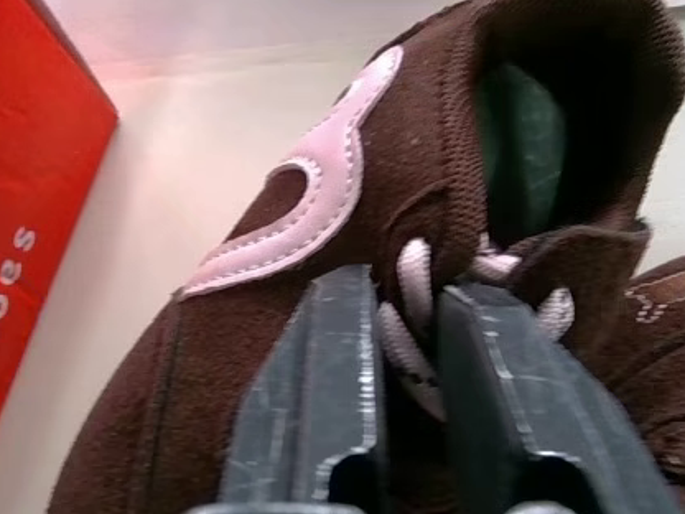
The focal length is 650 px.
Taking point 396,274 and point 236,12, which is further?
point 236,12

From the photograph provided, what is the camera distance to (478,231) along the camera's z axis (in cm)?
9.5

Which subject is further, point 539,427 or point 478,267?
point 478,267

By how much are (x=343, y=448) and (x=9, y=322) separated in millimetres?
139

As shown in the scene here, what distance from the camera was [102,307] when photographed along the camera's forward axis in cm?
17.4

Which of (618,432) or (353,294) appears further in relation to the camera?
(353,294)

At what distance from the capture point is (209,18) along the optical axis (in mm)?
209

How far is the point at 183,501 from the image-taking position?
95 millimetres

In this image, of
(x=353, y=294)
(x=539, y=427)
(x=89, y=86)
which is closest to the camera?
(x=539, y=427)

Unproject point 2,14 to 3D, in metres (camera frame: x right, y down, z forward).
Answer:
(-0.078, -0.056, 0.150)

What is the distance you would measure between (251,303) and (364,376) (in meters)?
0.04

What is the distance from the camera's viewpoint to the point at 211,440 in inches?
3.83

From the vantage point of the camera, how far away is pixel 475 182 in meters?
0.10

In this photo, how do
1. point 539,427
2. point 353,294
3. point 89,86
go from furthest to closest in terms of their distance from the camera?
point 89,86, point 353,294, point 539,427

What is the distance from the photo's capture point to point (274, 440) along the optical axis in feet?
0.20

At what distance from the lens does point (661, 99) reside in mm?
101

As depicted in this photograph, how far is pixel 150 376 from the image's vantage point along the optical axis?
0.345ft

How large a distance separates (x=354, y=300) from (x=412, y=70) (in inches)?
1.68

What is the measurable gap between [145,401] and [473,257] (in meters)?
0.06

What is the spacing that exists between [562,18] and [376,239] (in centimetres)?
4.4

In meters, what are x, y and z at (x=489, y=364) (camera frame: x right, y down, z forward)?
(0.016, 0.012, 0.072)

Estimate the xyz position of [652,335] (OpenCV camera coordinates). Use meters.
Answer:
(0.052, 0.013, 0.107)
